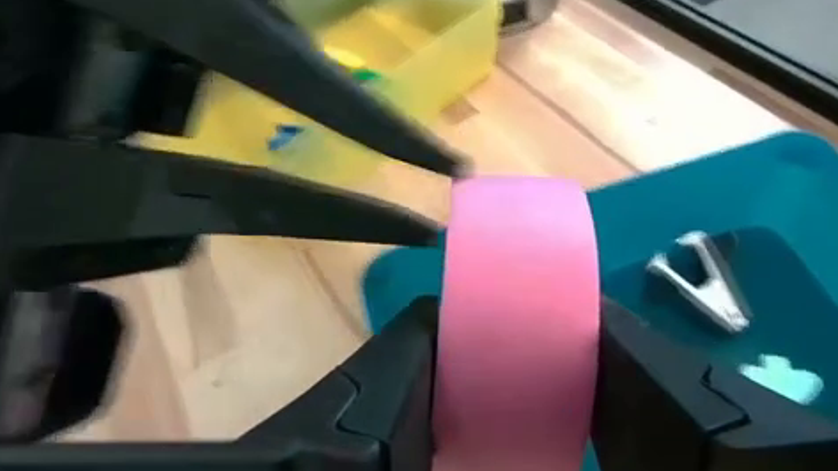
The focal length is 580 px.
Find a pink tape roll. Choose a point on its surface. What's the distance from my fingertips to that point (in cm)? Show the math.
Where the fingertips would meet: pixel (518, 323), depth ≈ 10.9 cm
Pink tape roll: pixel (519, 314), depth ≈ 8.6 cm
Forward = object depth - fingertip depth = 8.6 - 10.9 = -2.3 cm
Right of the fingertips ≈ -0.2 cm
Down from the fingertips ≈ -0.5 cm
Total distance = √(forward² + right² + down²) = √((-2.3)² + (-0.2)² + (-0.5)²) = 2.4 cm
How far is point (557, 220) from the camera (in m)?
0.10
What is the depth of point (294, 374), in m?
0.32
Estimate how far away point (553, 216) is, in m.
0.10
